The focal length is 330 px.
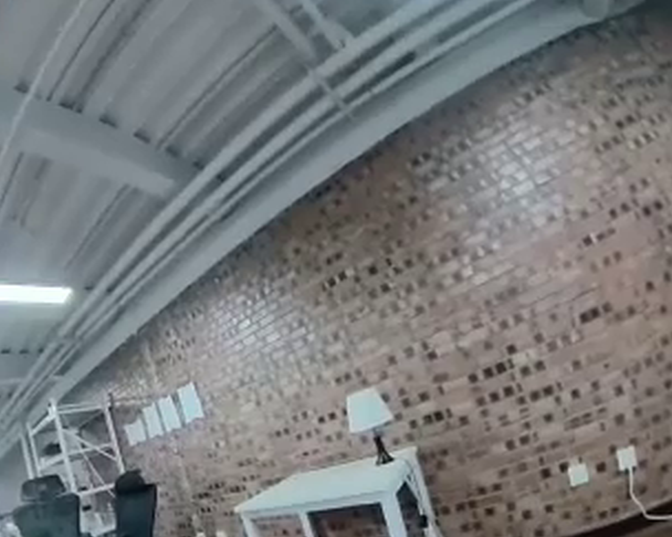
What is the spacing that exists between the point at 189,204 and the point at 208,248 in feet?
1.184

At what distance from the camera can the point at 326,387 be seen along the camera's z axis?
72.55 inches

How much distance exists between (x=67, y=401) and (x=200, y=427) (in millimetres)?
2450

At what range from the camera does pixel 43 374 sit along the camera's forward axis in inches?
103.96

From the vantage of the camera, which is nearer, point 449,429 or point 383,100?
point 449,429

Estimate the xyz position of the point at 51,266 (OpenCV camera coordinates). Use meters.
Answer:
(-2.224, -0.182, 2.100)

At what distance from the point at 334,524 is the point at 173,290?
2.082 m

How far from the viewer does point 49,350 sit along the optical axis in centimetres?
233.8

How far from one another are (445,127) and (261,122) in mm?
964

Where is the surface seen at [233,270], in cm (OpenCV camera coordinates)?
(-69.4, -0.5, 226.4)

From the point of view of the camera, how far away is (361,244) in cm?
196.1

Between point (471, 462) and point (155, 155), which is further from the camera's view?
point (155, 155)

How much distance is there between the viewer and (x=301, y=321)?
1.989m

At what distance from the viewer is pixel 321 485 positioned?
134.1 centimetres

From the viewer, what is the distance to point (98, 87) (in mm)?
1426

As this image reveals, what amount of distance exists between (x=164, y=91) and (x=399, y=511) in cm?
231.0

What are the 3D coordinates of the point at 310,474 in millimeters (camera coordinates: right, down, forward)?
(-85, 1140, 1653)

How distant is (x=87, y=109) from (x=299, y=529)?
108.51 inches

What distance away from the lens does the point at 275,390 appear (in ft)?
6.392

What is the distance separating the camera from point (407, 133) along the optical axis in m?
1.999
